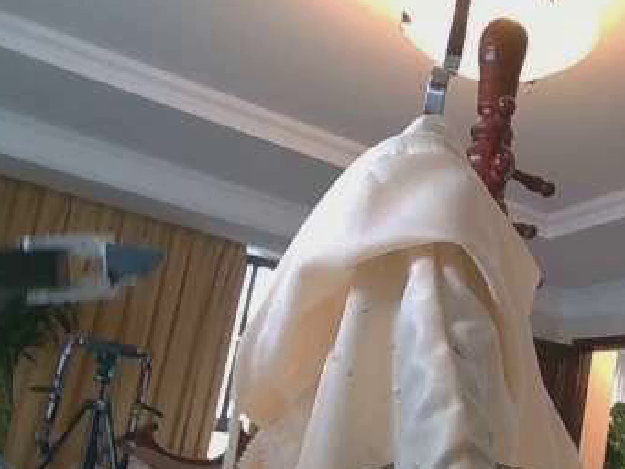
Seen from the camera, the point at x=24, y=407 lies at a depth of 4.45 m.
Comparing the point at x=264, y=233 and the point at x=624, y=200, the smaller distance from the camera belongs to the point at x=624, y=200.
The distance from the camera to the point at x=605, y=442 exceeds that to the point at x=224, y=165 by 0.86 m.
